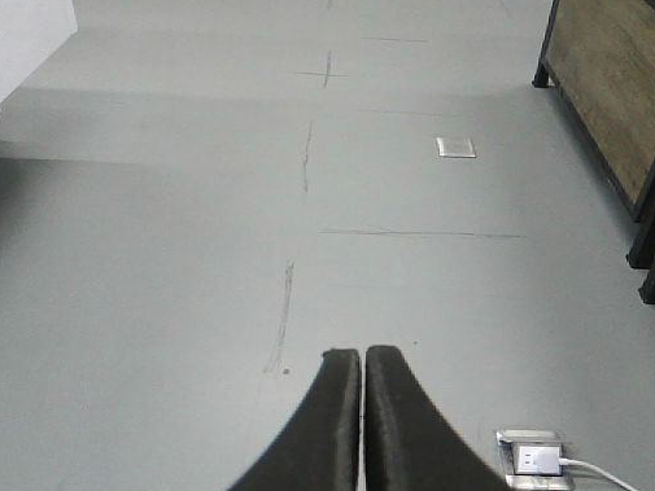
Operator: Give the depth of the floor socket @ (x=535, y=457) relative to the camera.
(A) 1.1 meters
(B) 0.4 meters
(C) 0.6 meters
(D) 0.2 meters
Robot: A
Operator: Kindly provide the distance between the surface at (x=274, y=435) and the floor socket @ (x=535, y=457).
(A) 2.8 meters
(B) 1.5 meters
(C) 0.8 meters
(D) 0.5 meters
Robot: D
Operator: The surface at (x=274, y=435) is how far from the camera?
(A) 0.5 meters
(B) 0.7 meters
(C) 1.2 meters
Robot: C
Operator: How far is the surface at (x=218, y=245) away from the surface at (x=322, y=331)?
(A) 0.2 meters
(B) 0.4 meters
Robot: B
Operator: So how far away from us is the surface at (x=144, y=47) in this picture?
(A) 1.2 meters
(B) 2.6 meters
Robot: B
